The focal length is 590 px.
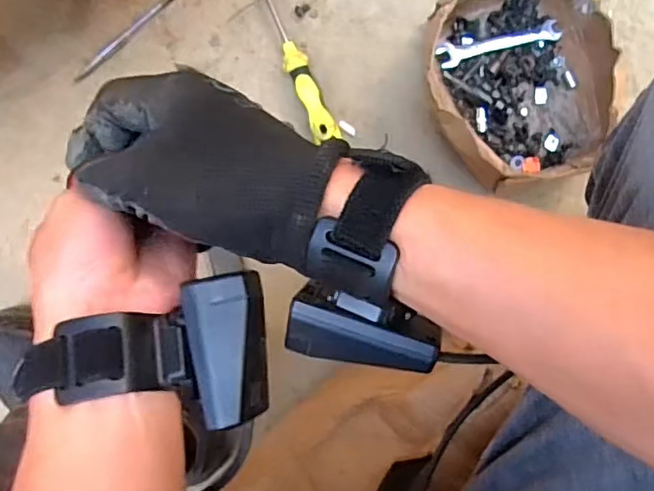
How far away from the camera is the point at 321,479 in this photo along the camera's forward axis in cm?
47.8

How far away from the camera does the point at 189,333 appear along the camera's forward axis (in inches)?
11.12

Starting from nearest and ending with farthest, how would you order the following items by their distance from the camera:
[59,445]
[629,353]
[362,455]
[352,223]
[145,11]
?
[629,353]
[352,223]
[59,445]
[362,455]
[145,11]

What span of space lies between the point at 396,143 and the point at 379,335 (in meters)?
0.395

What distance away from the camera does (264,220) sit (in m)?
0.236

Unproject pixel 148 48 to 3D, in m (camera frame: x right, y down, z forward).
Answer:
(-0.179, -0.204, 0.648)

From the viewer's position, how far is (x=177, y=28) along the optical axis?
646 mm

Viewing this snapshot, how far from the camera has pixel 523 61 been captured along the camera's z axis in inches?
23.15

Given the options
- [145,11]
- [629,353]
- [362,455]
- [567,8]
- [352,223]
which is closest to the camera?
[629,353]

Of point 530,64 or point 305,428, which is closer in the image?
point 305,428

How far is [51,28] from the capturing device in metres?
0.659

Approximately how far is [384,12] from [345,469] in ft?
1.481

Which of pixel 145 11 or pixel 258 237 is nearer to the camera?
pixel 258 237

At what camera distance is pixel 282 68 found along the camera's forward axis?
0.619 metres

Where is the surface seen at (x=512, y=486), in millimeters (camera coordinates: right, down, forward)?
(93, 120, 285)

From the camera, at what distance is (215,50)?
2.108 ft

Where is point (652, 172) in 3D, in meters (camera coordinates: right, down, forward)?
(0.143, -0.032, 0.238)

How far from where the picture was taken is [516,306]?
195 millimetres

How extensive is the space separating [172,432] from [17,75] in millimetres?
528

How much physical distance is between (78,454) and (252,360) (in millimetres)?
77

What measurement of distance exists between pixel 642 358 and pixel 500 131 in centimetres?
46.9

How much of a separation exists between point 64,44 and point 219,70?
0.158m

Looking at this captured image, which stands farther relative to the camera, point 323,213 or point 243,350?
point 243,350
